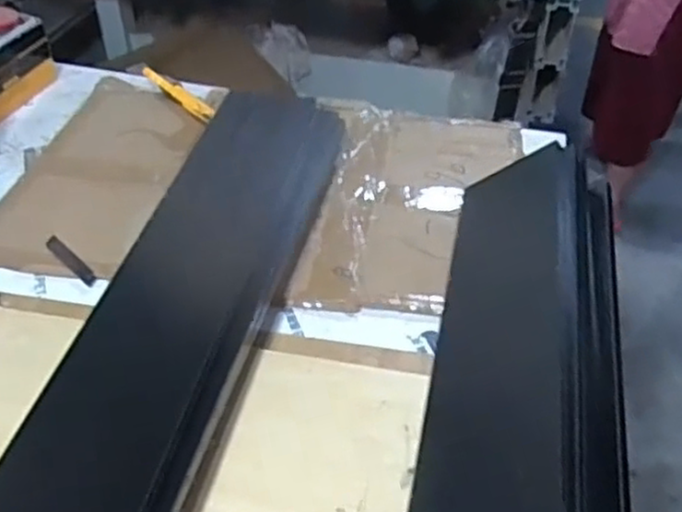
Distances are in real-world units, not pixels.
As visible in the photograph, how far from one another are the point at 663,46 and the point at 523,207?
1.30 metres

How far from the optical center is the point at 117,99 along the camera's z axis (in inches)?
42.15

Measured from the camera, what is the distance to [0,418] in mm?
648

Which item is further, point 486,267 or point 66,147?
point 66,147

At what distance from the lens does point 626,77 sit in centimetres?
190.2

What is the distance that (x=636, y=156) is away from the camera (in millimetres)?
2003

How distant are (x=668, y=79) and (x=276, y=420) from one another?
5.340ft

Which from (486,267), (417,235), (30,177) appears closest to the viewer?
(486,267)

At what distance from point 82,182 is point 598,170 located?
171.5cm

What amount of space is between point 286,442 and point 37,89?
73.6 cm

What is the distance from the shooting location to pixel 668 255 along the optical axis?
6.948ft

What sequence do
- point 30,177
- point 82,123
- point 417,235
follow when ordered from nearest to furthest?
point 417,235, point 30,177, point 82,123

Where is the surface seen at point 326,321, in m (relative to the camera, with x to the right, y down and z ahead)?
(-0.015, 0.068, 0.745)

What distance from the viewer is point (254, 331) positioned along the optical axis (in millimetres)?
685

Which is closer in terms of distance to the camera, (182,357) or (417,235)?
(182,357)

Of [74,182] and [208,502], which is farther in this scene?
[74,182]

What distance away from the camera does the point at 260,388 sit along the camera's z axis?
0.66 metres

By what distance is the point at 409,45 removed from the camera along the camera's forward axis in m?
1.91

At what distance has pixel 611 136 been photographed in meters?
2.07

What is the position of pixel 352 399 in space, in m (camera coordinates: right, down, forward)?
(0.010, 0.129, 0.651)

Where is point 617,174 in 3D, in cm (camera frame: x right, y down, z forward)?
(81.5, -24.1, 213.8)

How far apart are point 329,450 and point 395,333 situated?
0.16 metres

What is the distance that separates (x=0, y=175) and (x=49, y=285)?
0.23 metres
